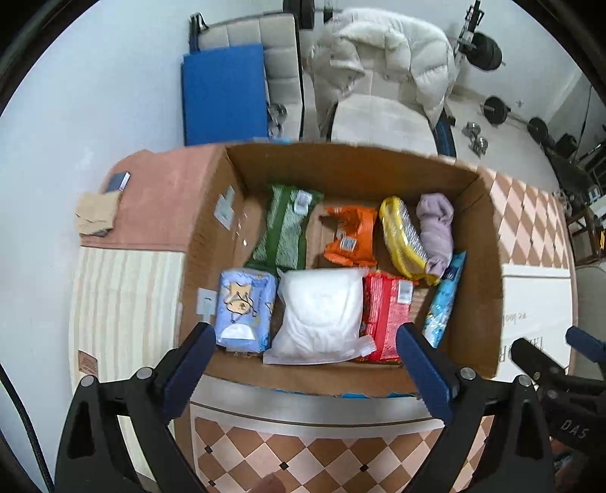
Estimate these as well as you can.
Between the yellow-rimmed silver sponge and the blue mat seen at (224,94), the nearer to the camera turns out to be the yellow-rimmed silver sponge.
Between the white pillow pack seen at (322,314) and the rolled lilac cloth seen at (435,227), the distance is 18.6 centimeters.
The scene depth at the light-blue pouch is 25.5 centimeters.
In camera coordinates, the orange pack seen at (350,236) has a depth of 27.1 centimeters.
